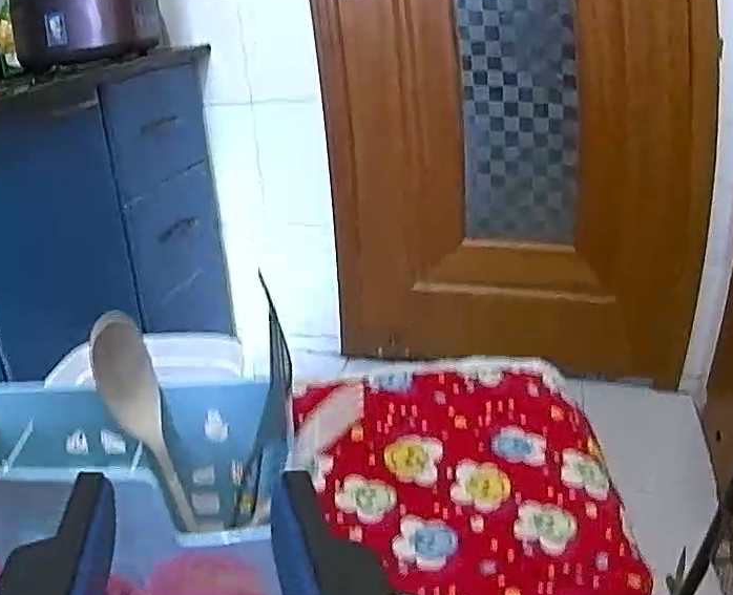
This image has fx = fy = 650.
From where the camera stands, is the spot at pixel (216, 3) or the spot at pixel (111, 96) closer? Answer: the spot at pixel (111, 96)
Work out whether the spot at pixel (121, 307) or the spot at pixel (190, 199) is the more distant one. Answer: the spot at pixel (190, 199)
Is the separation between the spot at pixel (525, 380) and the camera under 96 cm? Answer: yes
Depth comparison between the spot at pixel (502, 217) and the spot at pixel (139, 20): which is farther? Answer: the spot at pixel (502, 217)
need distance the spot at pixel (139, 20) to the spot at pixel (111, 96)
Measure in centimeters. Answer: about 20.8 cm
